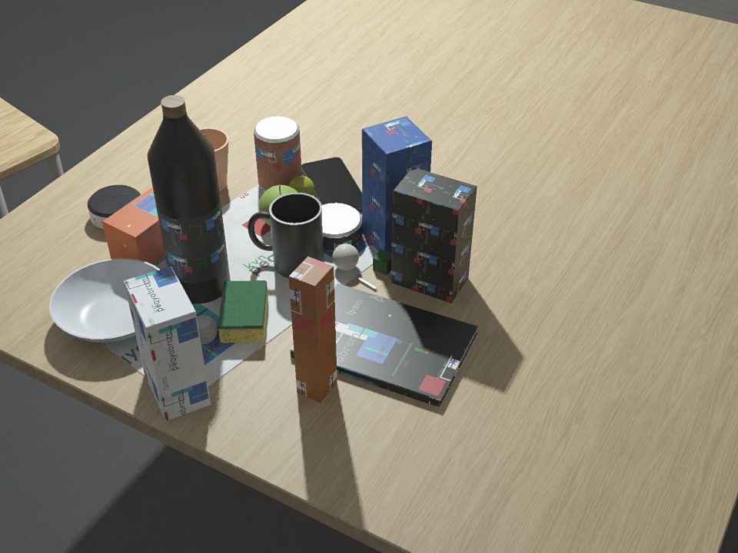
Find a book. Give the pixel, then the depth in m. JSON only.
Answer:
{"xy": [398, 345], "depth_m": 1.305}

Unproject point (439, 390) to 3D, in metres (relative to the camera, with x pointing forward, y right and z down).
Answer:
(1.244, 0.091, 0.148)

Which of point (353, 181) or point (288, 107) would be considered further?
point (288, 107)

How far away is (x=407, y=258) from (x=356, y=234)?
12.5 cm

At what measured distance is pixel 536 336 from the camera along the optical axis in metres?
1.338

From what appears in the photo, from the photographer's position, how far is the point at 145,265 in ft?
4.571

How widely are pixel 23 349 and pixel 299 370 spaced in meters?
0.398

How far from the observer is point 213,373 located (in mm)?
1283

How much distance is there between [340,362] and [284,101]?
0.701m

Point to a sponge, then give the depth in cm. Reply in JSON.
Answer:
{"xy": [243, 311], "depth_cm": 132.5}

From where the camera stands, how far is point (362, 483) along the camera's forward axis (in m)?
1.151

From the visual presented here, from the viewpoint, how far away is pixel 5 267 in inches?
56.94

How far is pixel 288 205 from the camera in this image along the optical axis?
142.3 centimetres

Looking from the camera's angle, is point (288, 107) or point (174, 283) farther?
point (288, 107)

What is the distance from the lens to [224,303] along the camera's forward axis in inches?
52.63

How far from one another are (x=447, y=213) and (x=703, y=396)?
0.414m

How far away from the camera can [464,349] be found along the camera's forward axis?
4.265 ft

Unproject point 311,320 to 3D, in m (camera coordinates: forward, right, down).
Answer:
(1.151, -0.069, 0.053)
